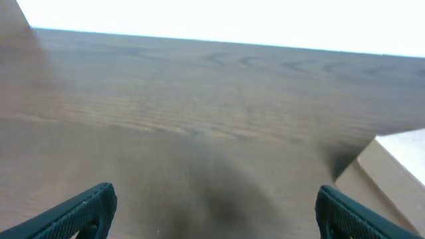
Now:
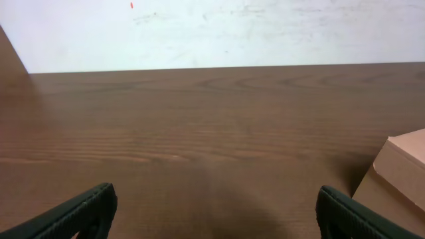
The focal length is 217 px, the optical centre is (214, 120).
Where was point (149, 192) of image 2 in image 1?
[152, 160]
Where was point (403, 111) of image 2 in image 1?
[398, 107]
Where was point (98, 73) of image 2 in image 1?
[103, 34]
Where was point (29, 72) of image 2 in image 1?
[31, 26]
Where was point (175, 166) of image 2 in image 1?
[177, 138]
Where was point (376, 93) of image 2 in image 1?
[376, 86]
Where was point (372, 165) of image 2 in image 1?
[357, 158]
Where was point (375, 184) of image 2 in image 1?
[356, 174]
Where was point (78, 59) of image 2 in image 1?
[82, 17]
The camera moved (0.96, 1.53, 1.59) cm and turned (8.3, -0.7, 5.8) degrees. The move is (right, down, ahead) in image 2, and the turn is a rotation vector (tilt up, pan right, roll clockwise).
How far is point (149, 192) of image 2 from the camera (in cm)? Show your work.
In image 1: (152, 160)
Lens distortion: small
Corrected for the turn = (152, 160) rotated by (-8.3, 0.7, -5.8) degrees = (159, 200)
Shift in x = 159 - 149 = 10 px
Pixels from centre = 159 - 214 = -55 px
Depth = (focal length * move right - pixels from centre * move ahead) / shift = (217 * 0.96 - (-55) * 1.59) / 10 = (208.32 - (-87.45)) / 10 = 295.77 / 10 = 29.6 cm
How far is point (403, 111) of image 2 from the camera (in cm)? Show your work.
In image 1: (398, 107)
Lens distortion: small
Corrected for the turn = (398, 107) rotated by (-8.3, 0.7, -5.8) degrees = (401, 120)
Shift in y = 120 - 111 = 9 px, too small to triangulate
Depth: about 41.0 cm
